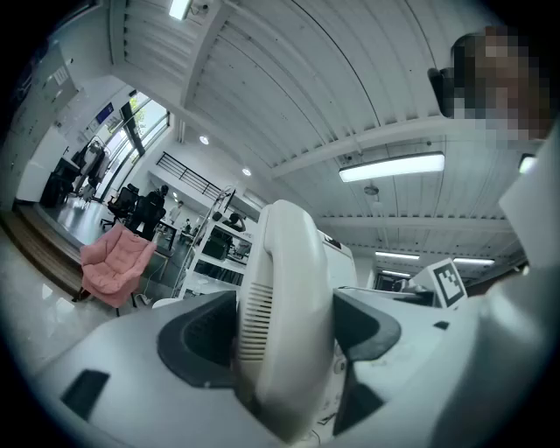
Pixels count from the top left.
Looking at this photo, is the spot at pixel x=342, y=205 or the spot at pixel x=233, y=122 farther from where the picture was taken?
The spot at pixel x=342, y=205
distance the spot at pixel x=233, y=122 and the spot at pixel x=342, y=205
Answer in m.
2.61 metres
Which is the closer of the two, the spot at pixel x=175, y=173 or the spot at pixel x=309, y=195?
The spot at pixel x=309, y=195
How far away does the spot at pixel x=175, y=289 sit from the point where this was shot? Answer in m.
1.47 metres
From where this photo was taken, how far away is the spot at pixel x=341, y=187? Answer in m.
2.23 metres
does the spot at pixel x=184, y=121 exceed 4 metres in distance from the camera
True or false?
False
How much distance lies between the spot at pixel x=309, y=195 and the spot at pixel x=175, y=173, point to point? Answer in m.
7.15 metres
